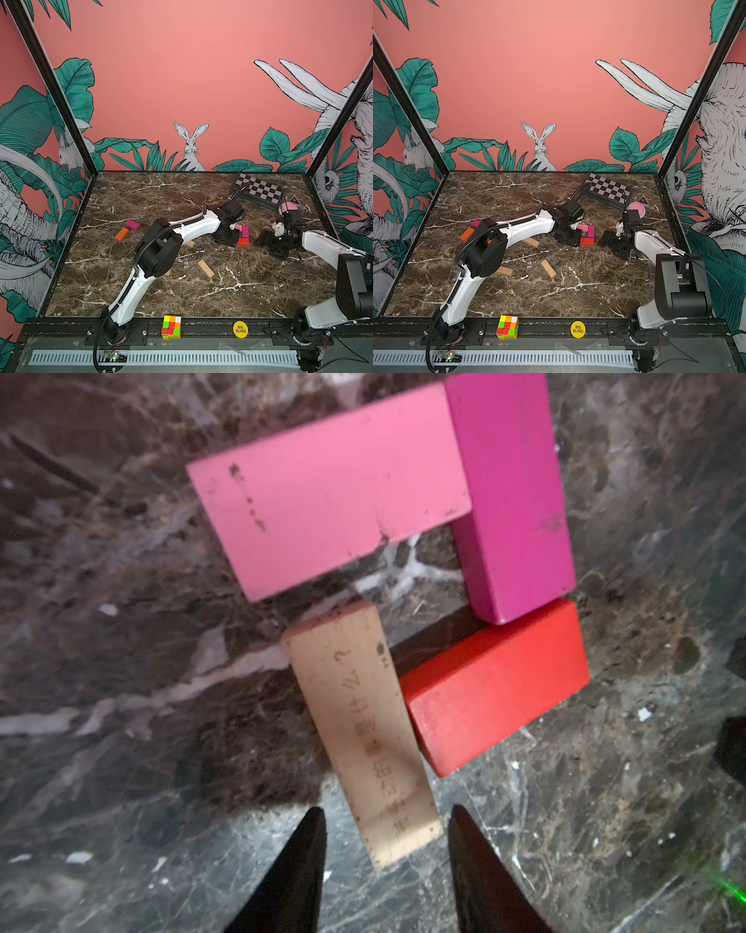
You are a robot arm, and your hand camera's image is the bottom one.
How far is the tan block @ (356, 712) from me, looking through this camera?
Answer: Approx. 0.086 m.
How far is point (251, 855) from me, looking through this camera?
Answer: Approx. 0.105 m.
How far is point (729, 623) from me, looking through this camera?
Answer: Approx. 0.137 m.
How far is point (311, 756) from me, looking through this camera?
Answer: Approx. 0.102 m.
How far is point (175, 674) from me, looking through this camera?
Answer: Approx. 0.087 m.
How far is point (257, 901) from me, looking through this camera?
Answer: Approx. 0.064 m.
